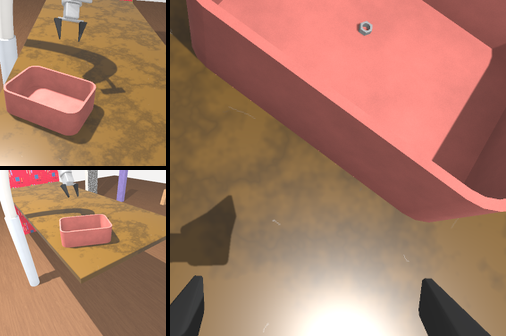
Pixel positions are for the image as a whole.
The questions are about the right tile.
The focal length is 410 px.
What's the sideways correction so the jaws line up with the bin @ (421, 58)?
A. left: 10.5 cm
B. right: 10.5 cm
B. right: 10.5 cm
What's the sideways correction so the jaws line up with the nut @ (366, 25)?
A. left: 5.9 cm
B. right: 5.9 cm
B. right: 5.9 cm
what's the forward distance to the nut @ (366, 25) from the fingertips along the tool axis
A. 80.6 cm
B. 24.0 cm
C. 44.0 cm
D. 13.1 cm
B. 24.0 cm
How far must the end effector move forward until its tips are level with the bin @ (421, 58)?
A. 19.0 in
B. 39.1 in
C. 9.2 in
C. 9.2 in
